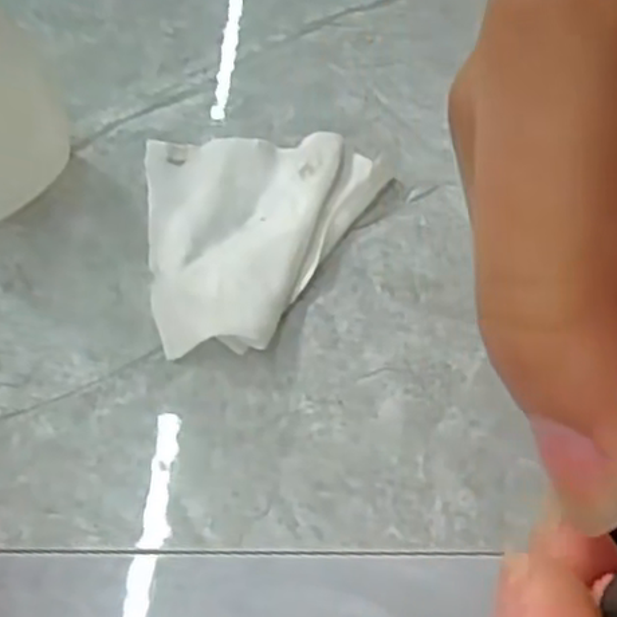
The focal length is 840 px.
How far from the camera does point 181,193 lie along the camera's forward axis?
0.661 ft

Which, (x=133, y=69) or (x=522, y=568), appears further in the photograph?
(x=133, y=69)

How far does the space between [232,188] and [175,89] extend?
1.75 inches

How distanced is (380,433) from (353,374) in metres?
0.014

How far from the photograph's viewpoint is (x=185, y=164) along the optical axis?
208 mm

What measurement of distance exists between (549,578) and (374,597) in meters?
0.075

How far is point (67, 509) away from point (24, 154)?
82 millimetres

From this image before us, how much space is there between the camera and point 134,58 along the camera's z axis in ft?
0.769

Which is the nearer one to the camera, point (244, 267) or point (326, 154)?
point (244, 267)

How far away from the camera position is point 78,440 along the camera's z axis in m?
0.167

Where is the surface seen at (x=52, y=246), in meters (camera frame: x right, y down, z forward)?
(-0.058, -0.014, 0.195)

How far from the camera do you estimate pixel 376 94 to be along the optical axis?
22.6 cm

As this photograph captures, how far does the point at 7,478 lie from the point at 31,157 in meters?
0.074

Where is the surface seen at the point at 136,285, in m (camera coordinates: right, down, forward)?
(-0.038, -0.005, 0.187)

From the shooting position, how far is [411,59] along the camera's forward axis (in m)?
0.235

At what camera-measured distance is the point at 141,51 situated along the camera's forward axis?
0.774 ft

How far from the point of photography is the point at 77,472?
16.3 centimetres

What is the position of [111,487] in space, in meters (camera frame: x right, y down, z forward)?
(-0.036, 0.033, 0.161)

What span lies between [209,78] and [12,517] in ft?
0.415

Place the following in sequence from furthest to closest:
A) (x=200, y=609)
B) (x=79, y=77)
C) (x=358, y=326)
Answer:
(x=79, y=77)
(x=358, y=326)
(x=200, y=609)

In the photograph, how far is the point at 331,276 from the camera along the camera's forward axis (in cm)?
19.0

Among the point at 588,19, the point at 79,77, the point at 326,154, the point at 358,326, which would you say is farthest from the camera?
the point at 79,77
